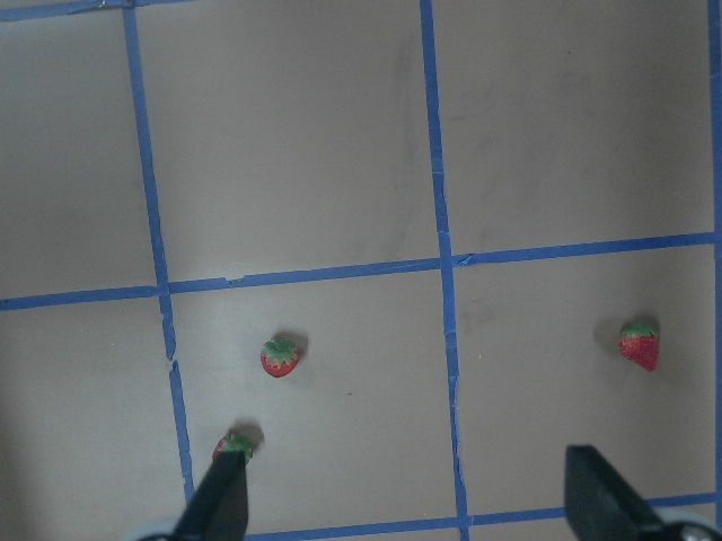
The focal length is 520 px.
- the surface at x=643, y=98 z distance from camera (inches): 17
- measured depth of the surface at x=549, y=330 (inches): 18
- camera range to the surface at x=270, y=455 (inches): 18
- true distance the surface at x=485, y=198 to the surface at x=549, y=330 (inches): 5
